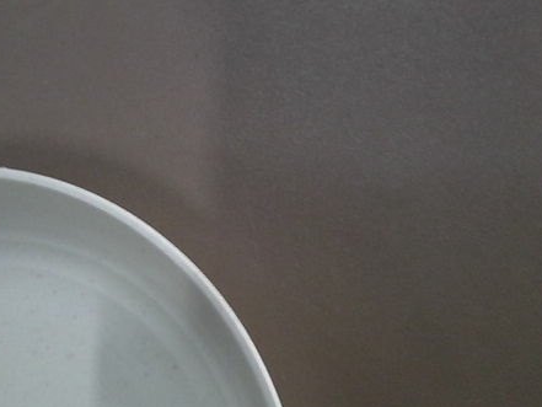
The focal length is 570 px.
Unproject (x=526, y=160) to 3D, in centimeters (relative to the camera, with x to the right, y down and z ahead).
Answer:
(7.6, -1.3, 17.3)

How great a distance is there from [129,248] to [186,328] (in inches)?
1.14

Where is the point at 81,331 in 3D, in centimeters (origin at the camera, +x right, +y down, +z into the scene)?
(-5.8, 3.9, 17.1)

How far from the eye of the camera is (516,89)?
17.5 cm

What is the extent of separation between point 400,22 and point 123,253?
0.11 m

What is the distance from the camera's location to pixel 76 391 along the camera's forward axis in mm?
171

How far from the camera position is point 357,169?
177 millimetres

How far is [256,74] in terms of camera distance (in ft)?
0.59

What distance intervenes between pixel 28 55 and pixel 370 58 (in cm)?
11.1

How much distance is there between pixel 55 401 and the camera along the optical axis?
17.1cm

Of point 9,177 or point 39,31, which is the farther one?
point 39,31

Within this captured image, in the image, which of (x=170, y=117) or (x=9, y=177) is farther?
(x=170, y=117)

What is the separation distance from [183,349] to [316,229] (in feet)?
0.18

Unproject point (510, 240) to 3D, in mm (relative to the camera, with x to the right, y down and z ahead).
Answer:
(71, 11, 172)

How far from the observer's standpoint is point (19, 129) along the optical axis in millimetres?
186

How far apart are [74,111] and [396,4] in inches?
4.22

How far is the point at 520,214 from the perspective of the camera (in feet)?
0.56

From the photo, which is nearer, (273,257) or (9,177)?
(9,177)

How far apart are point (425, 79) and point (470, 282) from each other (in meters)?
0.06

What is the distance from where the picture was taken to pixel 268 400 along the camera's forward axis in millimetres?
154

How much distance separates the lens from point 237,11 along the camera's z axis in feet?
0.60
